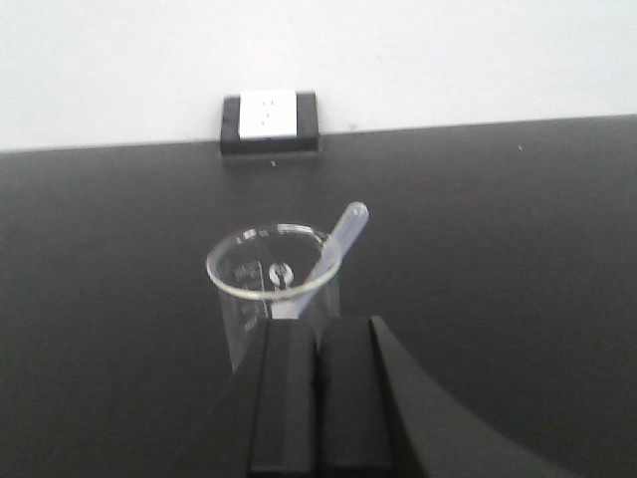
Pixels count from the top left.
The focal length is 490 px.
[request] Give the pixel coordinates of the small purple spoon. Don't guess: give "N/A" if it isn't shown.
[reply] N/A
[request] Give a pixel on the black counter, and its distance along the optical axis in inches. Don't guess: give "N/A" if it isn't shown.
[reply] column 497, row 249, 18 inches
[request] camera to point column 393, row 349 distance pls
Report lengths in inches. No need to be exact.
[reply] around 4 inches
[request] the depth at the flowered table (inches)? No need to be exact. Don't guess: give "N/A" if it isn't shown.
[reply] N/A
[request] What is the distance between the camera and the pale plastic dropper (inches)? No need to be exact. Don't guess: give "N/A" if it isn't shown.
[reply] around 10 inches
